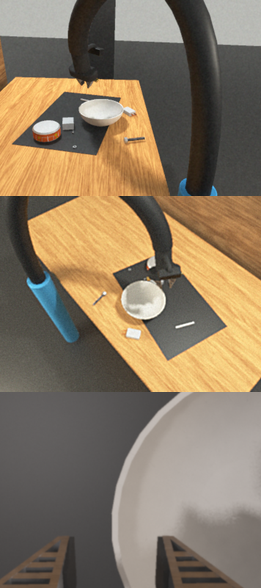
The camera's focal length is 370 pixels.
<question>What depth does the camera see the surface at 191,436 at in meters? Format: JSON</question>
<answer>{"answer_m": 0.212}</answer>
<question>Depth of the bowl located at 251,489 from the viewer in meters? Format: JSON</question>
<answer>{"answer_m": 0.226}</answer>
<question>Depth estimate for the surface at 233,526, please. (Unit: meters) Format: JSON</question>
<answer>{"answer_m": 0.230}</answer>
